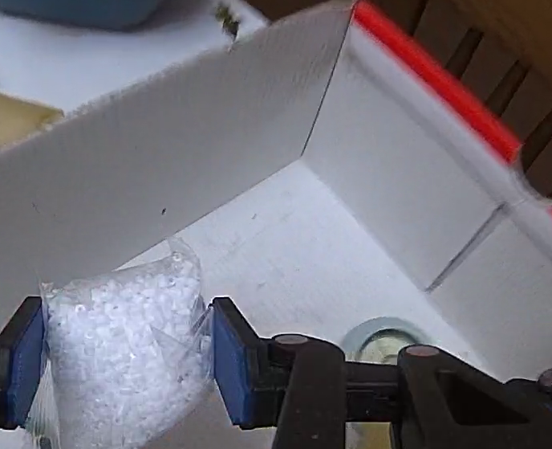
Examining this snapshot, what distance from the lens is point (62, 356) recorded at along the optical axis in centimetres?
13.0

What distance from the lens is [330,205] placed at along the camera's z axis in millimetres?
317

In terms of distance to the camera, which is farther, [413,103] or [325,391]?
[413,103]

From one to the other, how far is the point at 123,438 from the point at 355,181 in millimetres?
200

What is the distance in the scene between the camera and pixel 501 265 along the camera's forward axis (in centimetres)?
25.0

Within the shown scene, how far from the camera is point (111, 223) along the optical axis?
23.7 centimetres

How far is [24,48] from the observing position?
0.331 metres

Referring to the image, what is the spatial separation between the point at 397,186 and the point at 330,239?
46 mm

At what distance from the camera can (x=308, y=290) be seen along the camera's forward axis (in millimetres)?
288

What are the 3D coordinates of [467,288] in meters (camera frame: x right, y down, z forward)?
(0.092, 0.031, 0.276)

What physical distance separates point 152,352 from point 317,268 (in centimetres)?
16.6

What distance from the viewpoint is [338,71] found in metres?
0.271

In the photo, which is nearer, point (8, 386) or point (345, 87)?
point (8, 386)

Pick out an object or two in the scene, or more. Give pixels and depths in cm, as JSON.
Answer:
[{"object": "tan tube", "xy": [6, 118], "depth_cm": 28.8}]

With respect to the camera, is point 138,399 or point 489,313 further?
point 489,313

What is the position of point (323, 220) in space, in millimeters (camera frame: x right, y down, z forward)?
(25, -2, 311)

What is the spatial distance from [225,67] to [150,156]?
4.4 cm

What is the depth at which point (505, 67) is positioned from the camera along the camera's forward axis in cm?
55.9
